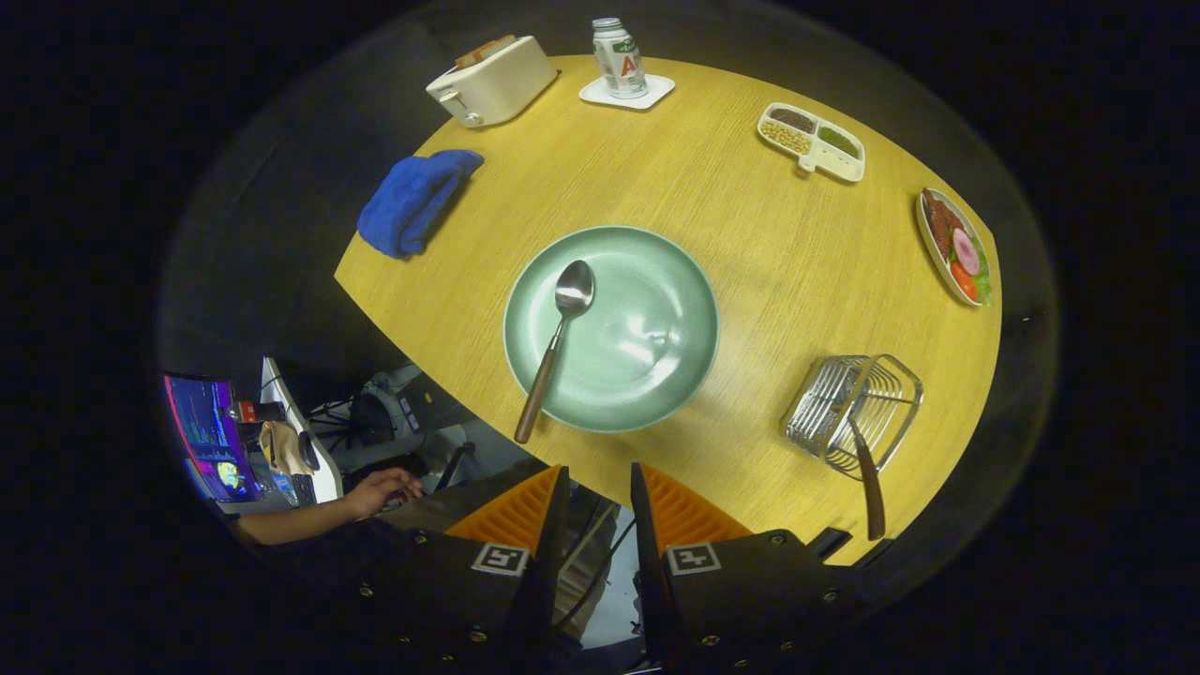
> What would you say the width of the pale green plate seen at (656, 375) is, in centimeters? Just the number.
20.5
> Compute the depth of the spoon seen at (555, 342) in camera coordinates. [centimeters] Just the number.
29.0
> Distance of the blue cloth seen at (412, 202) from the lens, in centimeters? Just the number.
28.7
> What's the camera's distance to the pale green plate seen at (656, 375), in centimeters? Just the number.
28.3
